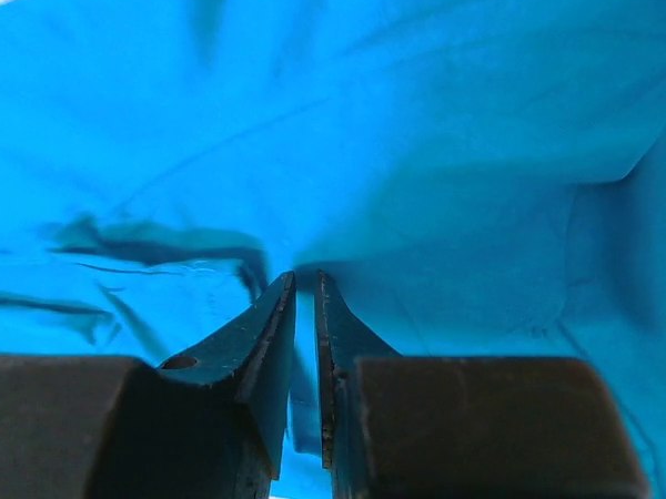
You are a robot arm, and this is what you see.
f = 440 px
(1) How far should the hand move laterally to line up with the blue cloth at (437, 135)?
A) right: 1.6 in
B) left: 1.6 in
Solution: A
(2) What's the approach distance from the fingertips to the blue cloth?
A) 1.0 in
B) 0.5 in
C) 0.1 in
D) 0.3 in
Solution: A
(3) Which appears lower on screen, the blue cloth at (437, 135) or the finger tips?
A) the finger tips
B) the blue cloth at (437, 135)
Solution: A
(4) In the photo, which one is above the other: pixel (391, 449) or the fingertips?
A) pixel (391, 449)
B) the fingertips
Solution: B
